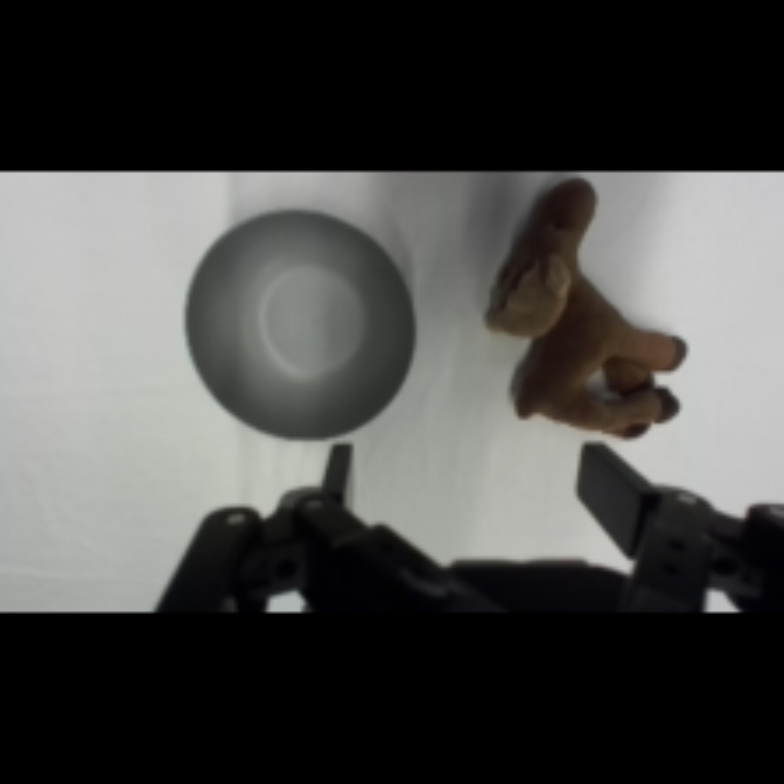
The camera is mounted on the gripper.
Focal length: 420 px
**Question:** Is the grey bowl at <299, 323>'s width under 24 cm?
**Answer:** yes

